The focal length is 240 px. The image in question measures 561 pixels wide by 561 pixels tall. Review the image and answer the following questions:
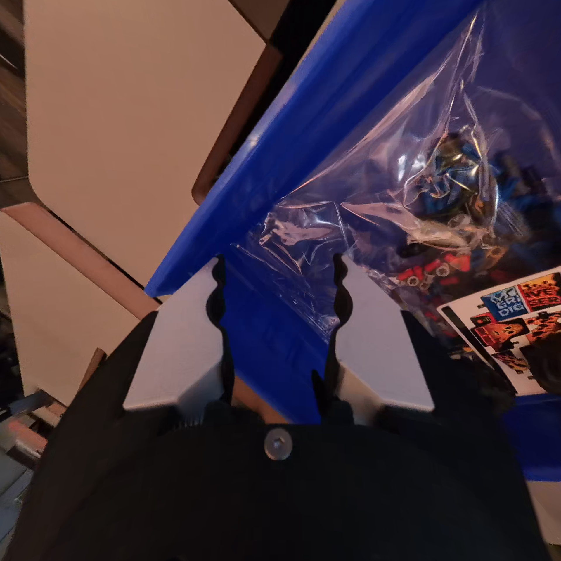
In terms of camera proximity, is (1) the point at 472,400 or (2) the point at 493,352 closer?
(1) the point at 472,400

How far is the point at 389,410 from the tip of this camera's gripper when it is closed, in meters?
0.108

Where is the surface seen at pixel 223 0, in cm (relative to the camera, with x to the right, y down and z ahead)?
(-3.1, -15.4, 12.9)

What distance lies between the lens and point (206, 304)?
0.094 metres

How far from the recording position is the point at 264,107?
5.93 inches

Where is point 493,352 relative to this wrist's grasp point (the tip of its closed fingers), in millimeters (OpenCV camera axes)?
(162, 70, 27)

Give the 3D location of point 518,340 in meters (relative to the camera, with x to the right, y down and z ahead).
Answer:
(0.168, 0.042, 0.166)

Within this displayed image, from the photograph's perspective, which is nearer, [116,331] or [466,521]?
[466,521]

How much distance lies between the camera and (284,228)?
17.7 cm

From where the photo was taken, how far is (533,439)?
181mm

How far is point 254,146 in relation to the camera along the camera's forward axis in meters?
0.071

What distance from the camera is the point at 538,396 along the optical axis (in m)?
0.187

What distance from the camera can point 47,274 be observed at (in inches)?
11.41

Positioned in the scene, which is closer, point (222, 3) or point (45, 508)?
point (45, 508)

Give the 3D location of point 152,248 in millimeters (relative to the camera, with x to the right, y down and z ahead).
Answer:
(-136, -34, 250)

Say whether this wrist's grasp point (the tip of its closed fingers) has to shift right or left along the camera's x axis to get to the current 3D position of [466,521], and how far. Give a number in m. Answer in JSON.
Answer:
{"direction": "right", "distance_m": 0.031}

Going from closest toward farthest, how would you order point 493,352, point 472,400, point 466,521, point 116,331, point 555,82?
point 466,521 → point 472,400 → point 555,82 → point 493,352 → point 116,331

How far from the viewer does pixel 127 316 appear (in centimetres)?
27.9

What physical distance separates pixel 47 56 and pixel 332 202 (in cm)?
24.1

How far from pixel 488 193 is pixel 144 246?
289mm

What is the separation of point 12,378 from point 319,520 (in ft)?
15.272

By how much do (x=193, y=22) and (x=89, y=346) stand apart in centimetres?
42.9

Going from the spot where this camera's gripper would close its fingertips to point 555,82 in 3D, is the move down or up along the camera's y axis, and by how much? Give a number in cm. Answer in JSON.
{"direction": "up", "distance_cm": 7.4}

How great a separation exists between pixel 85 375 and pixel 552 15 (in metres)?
0.672

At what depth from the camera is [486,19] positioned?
4.06 inches

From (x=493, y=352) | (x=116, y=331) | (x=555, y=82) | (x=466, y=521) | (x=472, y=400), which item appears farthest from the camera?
(x=116, y=331)

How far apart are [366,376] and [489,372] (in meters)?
0.190
